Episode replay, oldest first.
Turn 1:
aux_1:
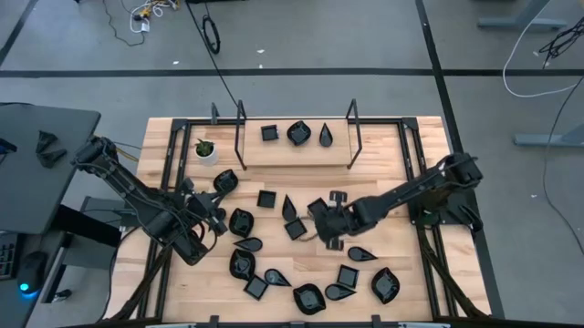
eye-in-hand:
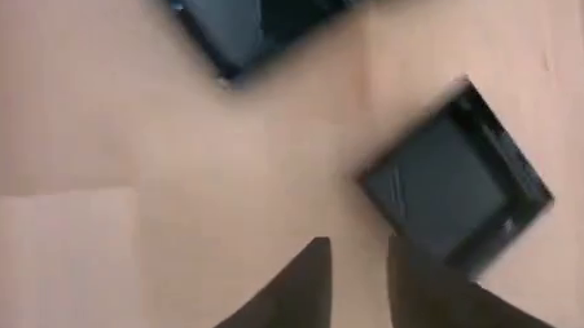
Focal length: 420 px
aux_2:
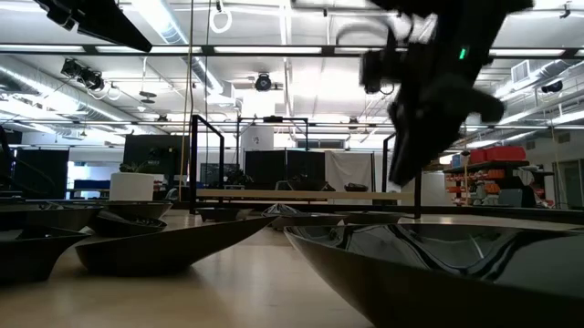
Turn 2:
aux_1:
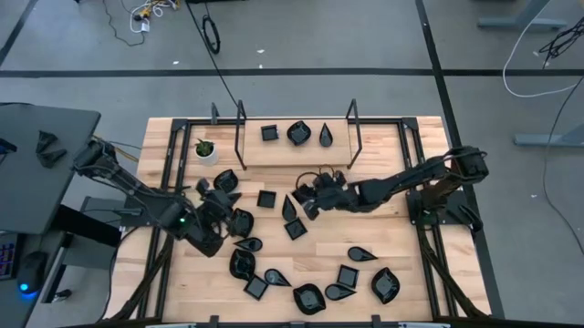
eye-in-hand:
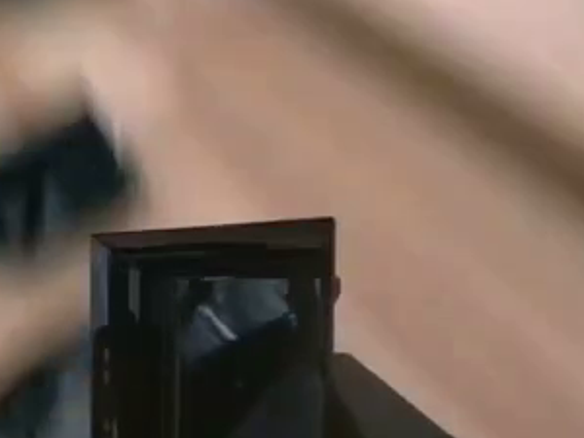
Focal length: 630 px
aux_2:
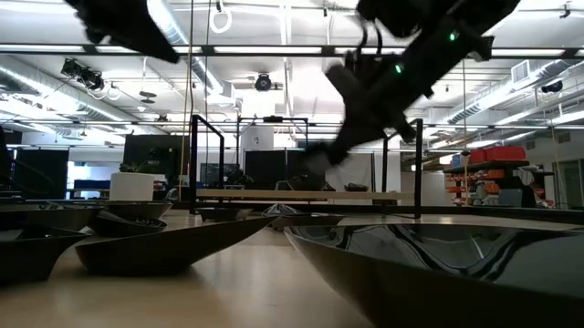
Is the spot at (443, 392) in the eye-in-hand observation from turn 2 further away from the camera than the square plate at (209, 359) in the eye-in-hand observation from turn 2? Yes.
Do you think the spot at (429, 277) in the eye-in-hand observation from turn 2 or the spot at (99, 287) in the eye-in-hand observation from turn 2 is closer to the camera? The spot at (99, 287) in the eye-in-hand observation from turn 2.
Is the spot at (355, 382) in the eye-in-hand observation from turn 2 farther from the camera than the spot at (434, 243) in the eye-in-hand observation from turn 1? No.
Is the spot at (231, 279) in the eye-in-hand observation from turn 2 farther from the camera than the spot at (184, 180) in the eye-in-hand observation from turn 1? No.
